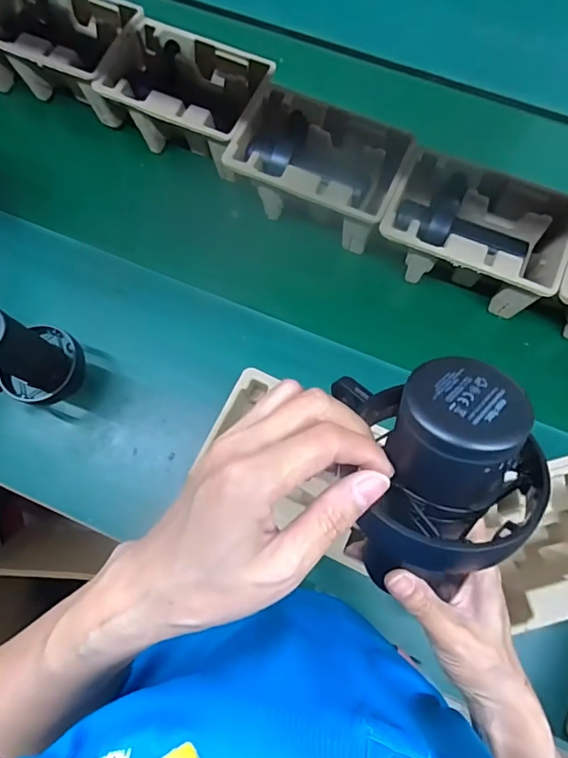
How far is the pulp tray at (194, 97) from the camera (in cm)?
70.5
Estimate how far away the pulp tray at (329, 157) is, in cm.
65.9
